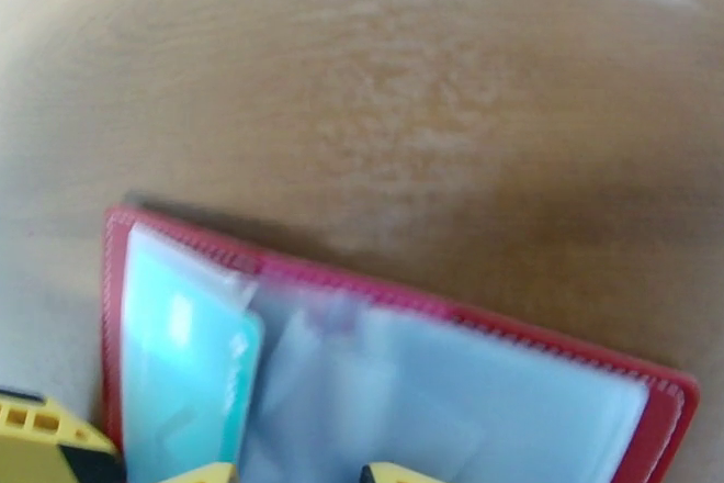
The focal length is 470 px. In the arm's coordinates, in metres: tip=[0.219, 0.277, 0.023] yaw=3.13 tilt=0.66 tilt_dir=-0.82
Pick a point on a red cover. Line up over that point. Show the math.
Red cover: pixel (672, 403)
Where the gripper would land: (347, 449)
Error right in the picture ≈ 0.074 m
Error up in the picture ≈ 0.015 m
Picture right, in the arm's axes = (cos(yaw), sin(yaw)) = (cos(3.13), sin(3.13)) = (-1.000, 0.012)
Picture up, in the arm's axes = (-sin(yaw), cos(yaw)) = (-0.012, -1.000)
Move = error right × picture right + error up × picture up = 0.074 × (-1.000, 0.012) + 0.015 × (-0.012, -1.000) = (-0.074, -0.014) m
Target = tip + move = (0.219, 0.277) + (-0.074, -0.014) = (0.145, 0.263) m
Length of the move = √((-0.074)² + (-0.014)²) = 0.075 m
Lined up to begin with (within 0.02 m)? 0.075 ≥ 0.02, so no
